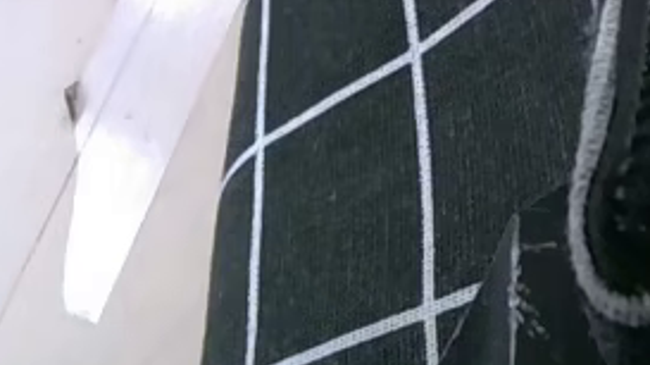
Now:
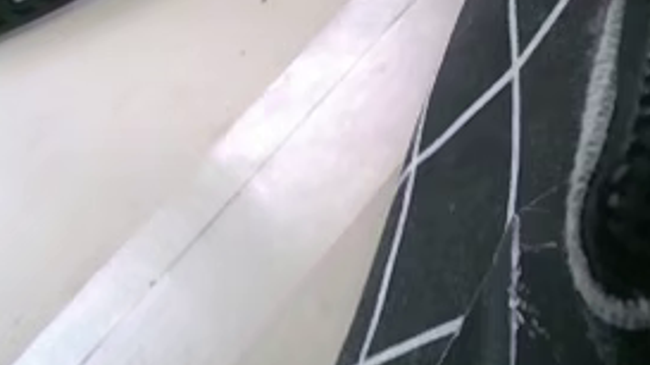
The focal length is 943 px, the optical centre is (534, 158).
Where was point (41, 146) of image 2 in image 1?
out of view
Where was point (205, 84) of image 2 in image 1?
out of view
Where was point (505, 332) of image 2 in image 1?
on the gripper
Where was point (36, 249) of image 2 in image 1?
out of view
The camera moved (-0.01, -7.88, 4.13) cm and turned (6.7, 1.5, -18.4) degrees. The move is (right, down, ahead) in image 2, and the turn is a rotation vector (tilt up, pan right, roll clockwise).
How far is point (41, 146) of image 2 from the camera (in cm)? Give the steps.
In image 1: out of view, so can't triangulate
Depth ≈ 26.2 cm
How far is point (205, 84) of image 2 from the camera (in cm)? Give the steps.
In image 1: out of view, so can't triangulate
Depth ≈ 25.1 cm
